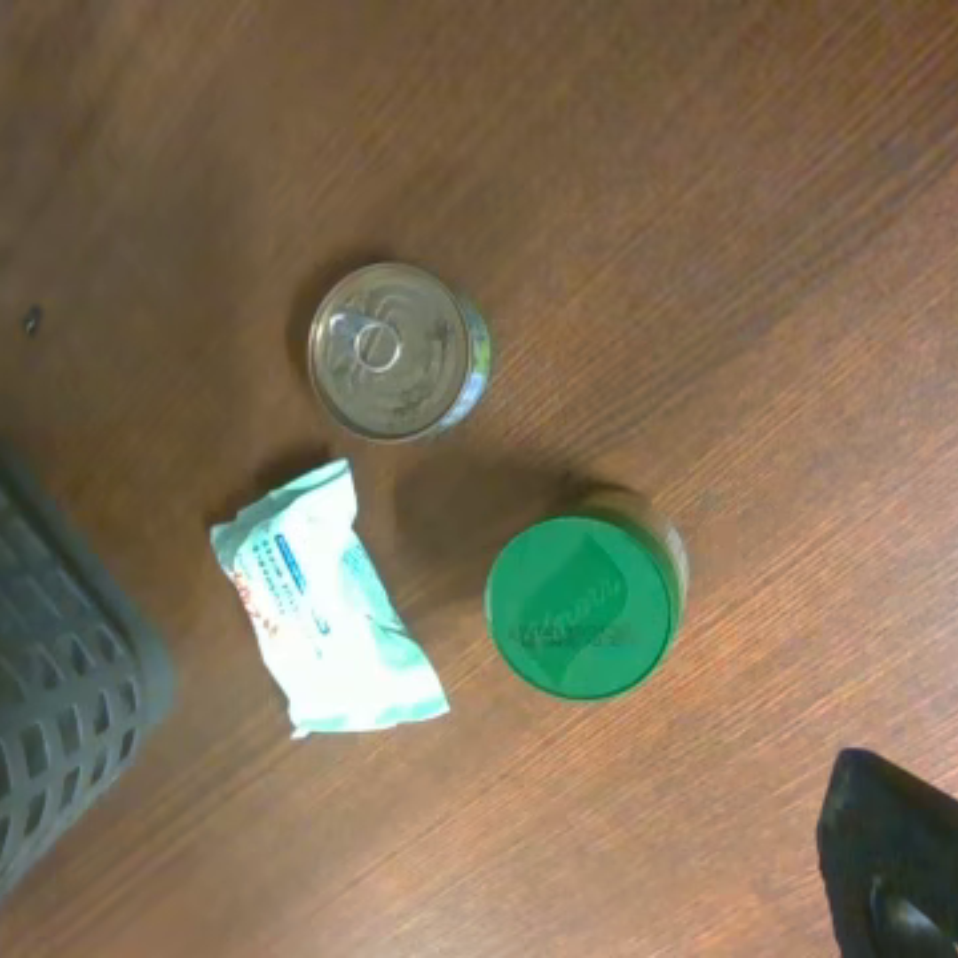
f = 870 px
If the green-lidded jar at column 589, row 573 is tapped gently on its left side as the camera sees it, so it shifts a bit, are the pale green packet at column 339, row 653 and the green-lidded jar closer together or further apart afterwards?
further apart
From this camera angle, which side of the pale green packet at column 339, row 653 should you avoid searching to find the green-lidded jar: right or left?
left
